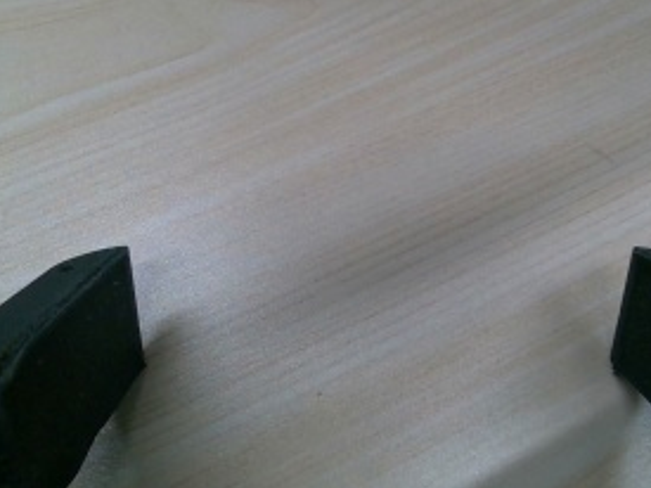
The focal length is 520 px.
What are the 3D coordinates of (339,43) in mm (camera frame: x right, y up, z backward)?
(4, 53, -137)

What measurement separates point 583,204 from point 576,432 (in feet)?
0.163

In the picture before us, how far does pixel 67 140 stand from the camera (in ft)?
0.406

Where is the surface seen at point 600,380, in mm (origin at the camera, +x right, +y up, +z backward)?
(53, -26, -97)

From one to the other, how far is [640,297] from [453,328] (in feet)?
0.111

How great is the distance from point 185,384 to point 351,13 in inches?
4.18

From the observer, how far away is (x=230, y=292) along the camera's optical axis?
0.349 feet

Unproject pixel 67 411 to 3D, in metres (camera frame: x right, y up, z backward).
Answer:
(-0.034, -0.022, -0.069)

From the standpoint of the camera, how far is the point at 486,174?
0.118 metres

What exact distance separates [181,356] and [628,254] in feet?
0.314

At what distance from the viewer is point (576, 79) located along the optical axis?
0.429 ft

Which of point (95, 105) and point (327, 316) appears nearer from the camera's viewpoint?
point (327, 316)

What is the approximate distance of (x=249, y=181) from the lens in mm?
118

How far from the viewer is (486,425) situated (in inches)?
3.70

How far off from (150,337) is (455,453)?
0.062m

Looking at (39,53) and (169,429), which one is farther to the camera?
(39,53)

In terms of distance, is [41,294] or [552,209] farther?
[552,209]

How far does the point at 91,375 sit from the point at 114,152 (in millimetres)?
65

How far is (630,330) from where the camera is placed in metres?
0.084

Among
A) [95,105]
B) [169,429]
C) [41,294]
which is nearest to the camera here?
[41,294]

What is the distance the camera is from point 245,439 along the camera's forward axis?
0.308ft

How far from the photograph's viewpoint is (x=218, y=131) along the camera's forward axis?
0.408 feet

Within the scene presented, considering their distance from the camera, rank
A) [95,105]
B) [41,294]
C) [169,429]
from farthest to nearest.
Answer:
[95,105]
[169,429]
[41,294]
